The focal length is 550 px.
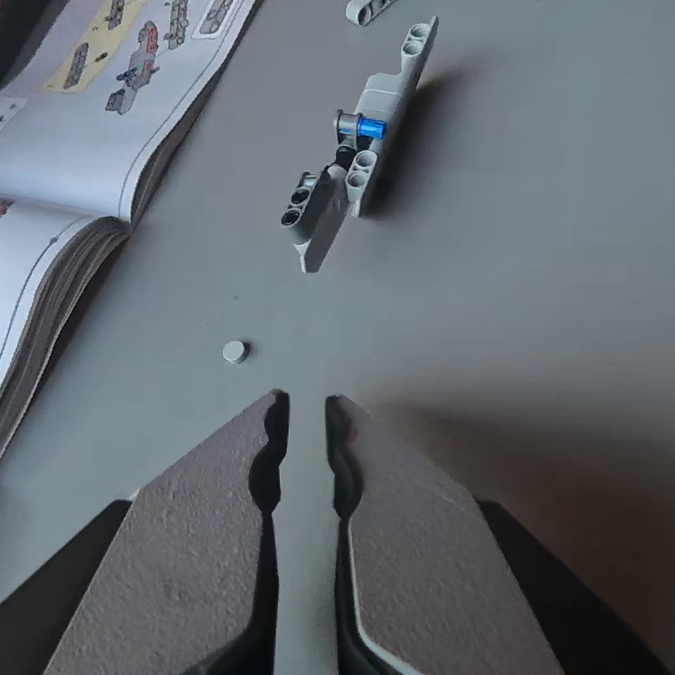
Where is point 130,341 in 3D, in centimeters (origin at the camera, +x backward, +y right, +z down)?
(-20.8, -7.9, 0.4)

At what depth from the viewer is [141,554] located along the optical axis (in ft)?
0.25

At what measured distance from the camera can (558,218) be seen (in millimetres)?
190

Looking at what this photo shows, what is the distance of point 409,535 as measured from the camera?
0.276 ft

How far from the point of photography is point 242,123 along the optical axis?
0.835ft

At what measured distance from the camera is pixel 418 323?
18.2 centimetres

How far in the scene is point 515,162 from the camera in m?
0.21

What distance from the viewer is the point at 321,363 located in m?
0.18

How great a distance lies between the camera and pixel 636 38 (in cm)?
22.1

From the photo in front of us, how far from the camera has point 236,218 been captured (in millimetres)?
227
